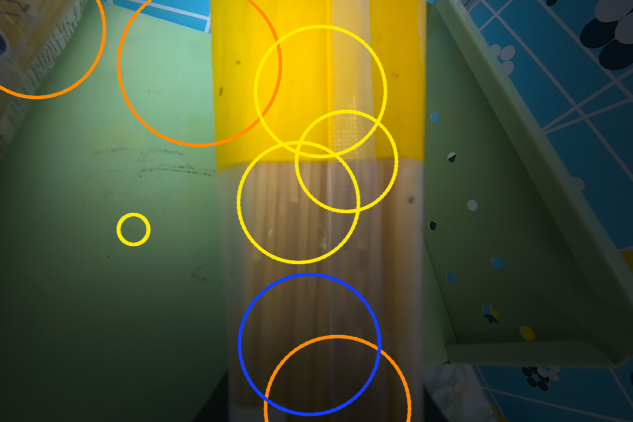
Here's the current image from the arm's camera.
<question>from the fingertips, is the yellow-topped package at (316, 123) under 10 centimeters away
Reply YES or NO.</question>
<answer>YES</answer>
